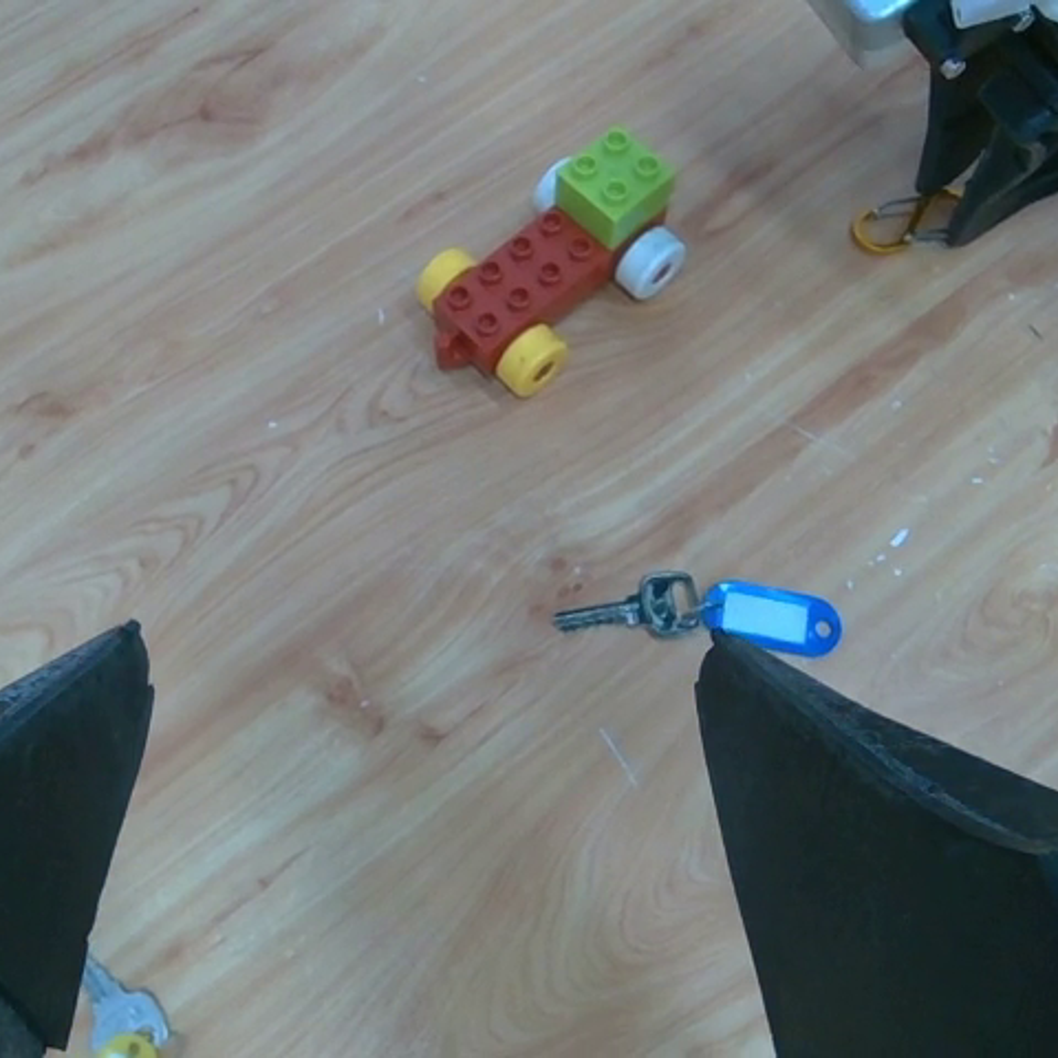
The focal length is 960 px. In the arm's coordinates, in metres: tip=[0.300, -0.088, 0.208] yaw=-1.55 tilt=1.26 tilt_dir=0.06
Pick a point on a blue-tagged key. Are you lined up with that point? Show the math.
Blue-tagged key: at (781, 618)
Going straight down, the gripper lands at: (493, 788)
Error right in the image ≈ 0.104 m
Error up in the image ≈ 0.059 m
Image right, in the arm's axes = (cos(yaw), sin(yaw)) = (cos(-1.55), sin(-1.55)) = (0.021, -1.000)
Image up, in the arm's axes = (-sin(yaw), cos(yaw)) = (1.000, 0.021)
Move = error right × image right + error up × image up = 0.104 × (0.021, -1.000) + 0.059 × (1.000, 0.021) = (0.061, -0.103) m
New position = tip + move = (0.300, -0.088) + (0.061, -0.103) = (0.361, -0.191) m
Distance to move = √(0.061² + (-0.103)²) = 0.120 m
Lined up (within 0.02 m)? 0.120 ≥ 0.02, so no
